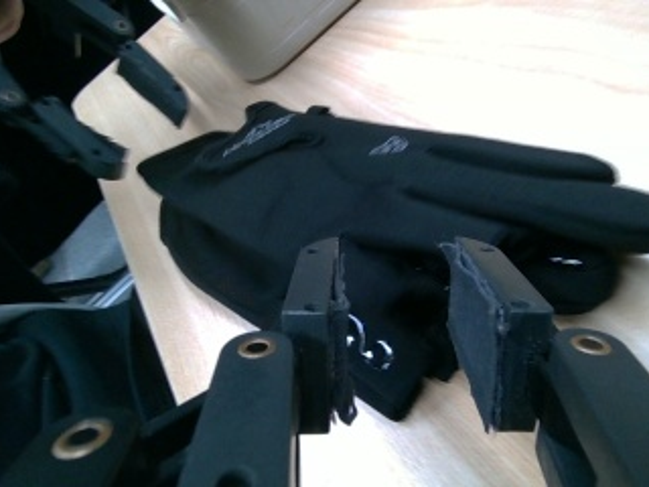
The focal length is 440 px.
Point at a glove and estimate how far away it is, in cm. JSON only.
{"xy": [315, 177], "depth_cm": 19.9}
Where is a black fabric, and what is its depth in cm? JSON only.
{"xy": [69, 362], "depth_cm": 26.3}
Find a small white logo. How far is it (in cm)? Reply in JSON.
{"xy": [396, 145], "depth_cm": 19.0}
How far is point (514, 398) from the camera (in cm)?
7.5
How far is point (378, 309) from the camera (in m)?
0.15
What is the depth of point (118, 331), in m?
0.30
